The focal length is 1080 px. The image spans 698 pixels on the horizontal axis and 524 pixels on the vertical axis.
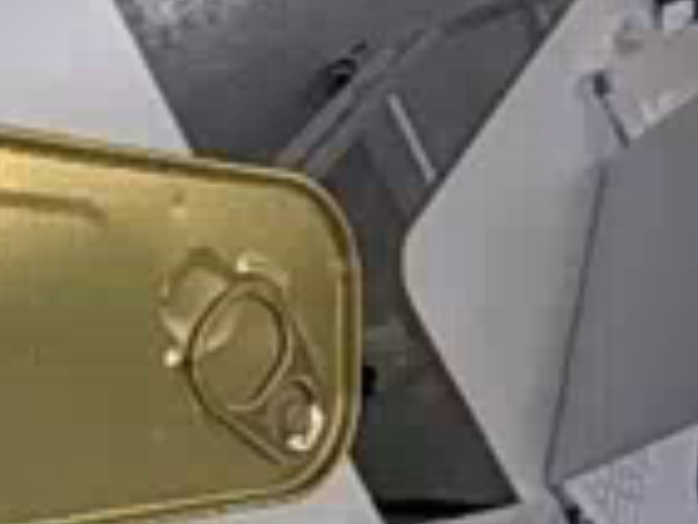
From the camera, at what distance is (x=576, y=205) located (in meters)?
0.921

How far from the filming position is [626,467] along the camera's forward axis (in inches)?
33.39

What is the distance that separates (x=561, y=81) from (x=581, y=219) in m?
0.127

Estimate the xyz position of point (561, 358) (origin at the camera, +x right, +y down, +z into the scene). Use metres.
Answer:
(0.169, 0.077, 0.837)

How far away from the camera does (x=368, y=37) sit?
211.6 centimetres

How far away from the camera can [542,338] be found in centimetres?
82.0

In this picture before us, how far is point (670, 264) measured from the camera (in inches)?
31.46

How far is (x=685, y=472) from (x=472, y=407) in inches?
13.86

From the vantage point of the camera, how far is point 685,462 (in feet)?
3.203

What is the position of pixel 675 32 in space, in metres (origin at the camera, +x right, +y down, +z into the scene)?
(0.316, -0.221, 1.034)

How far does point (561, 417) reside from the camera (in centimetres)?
80.5

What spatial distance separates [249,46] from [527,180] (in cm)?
105.2

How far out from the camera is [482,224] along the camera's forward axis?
2.577ft

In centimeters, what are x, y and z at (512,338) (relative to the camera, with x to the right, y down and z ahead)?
(12.1, 5.7, 78.3)

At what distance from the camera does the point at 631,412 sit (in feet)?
2.398
